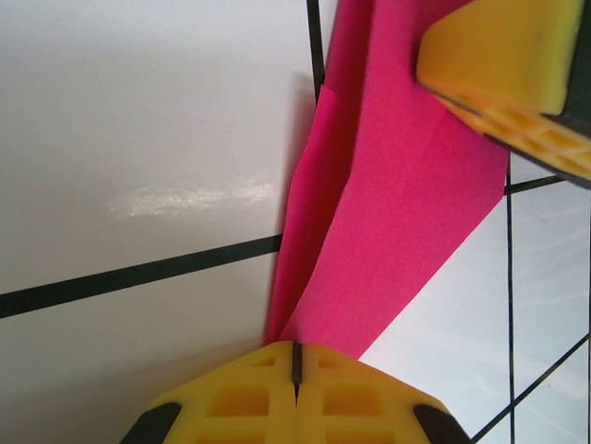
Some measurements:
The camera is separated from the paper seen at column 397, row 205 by 4.5 inches.
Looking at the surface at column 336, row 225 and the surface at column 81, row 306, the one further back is the surface at column 336, row 225.
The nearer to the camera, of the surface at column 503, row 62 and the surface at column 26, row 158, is the surface at column 26, row 158.
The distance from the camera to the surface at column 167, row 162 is 3.0 inches.
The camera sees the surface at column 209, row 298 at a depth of 3.3 inches.
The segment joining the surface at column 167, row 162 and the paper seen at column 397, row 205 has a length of 2.7 inches.
